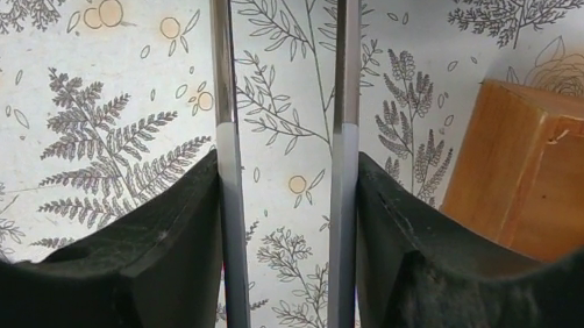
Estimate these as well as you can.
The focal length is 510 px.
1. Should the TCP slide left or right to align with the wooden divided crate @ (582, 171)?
right
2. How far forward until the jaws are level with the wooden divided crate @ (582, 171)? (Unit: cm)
~4.2 cm
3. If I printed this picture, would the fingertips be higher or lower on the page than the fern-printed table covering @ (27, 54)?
lower
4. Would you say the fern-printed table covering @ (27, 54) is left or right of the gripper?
left
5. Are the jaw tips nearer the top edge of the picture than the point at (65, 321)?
yes
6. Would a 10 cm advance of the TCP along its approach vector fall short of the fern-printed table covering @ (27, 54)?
no
